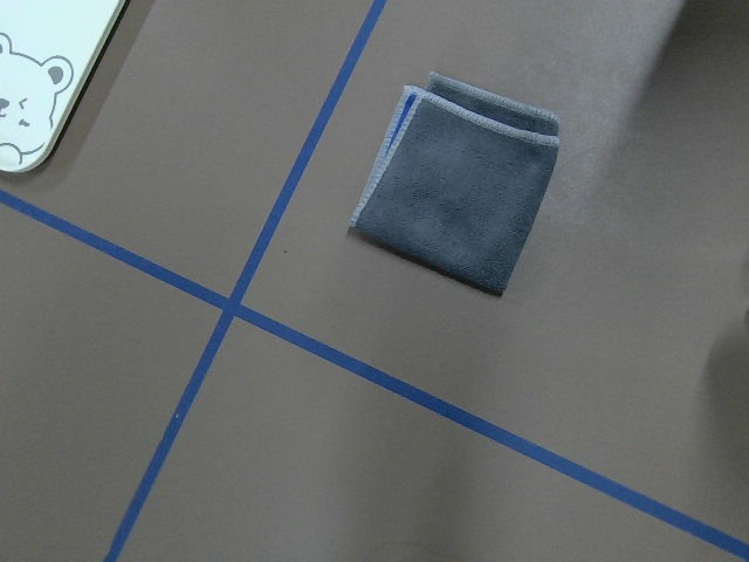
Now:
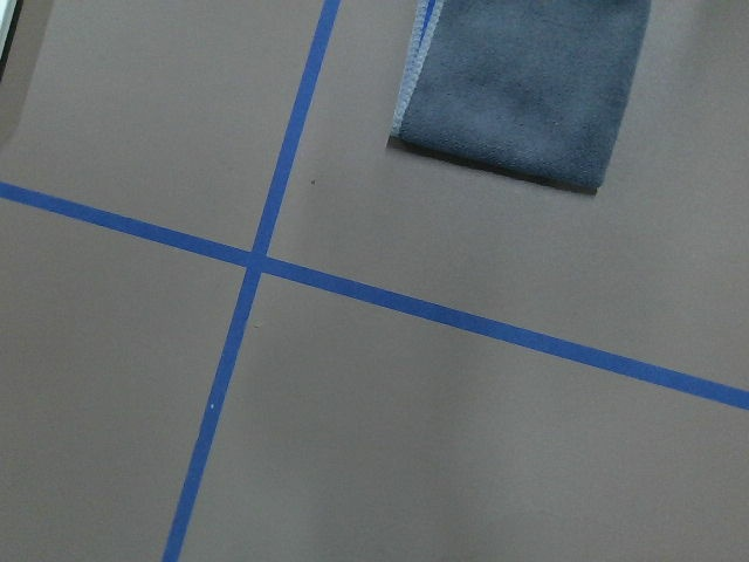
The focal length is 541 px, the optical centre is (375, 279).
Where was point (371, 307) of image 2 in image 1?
[314, 357]
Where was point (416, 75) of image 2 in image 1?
[374, 184]
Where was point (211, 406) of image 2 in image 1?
[176, 416]
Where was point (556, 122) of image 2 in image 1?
[475, 236]
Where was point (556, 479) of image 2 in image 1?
[435, 519]
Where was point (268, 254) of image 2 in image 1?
[241, 302]
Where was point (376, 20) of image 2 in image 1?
[354, 135]
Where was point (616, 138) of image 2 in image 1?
[518, 257]
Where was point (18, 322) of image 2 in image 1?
[40, 324]
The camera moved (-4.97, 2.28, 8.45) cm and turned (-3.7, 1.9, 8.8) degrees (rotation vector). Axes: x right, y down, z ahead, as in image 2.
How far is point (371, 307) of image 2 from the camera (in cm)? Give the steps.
Match in image 1: (314, 357)
Lens distortion: small
With the camera's turn undone = (314, 357) rotated by (3.7, -1.9, -8.8) degrees = (306, 332)
Parallax in x = 306 - 371 = -65 px
Pixels from centre = 306 - 375 = -69 px
Depth = (focal length × move right - pixels from centre × move ahead) / parallax = (541 × (-4.97) - (-69) × 8.45) / (-65) = (-2688.77 - (-583.05)) / (-65) = -2105.72 / (-65) = 32.4 cm
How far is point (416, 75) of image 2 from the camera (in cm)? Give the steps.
Match in image 1: (374, 184)
Lens distortion: small
With the camera's turn undone = (374, 184) rotated by (3.7, -1.9, -8.8) degrees = (339, 150)
Parallax in x = 339 - 416 = -77 px
Pixels from centre = 339 - 375 = -36 px
Depth = (focal length × move right - pixels from centre × move ahead) / parallax = (541 × (-4.97) - (-36) × 8.45) / (-77) = (-2688.77 - (-304.2)) / (-77) = -2384.57 / (-77) = 31.0 cm
